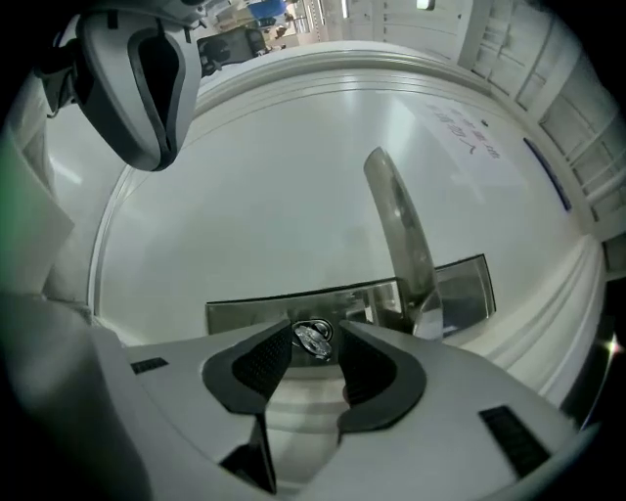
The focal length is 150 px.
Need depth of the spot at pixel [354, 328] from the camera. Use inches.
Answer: 3.4 in
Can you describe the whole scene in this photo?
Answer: A gripper with black-padded jaws reaches towards a small shiny metal piece, beside a flat reflective metal strip and a curved metal bar on a glossy white surface. Another grey and black gripper hangs at the upper left. Faint reddish writing shows on the white surface, and a white, ribbed structure is visible at the upper right.
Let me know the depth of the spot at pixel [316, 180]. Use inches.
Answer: 6.9 in
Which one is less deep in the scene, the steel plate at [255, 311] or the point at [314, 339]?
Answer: the point at [314, 339]
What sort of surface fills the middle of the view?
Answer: A smooth, glossy white panel
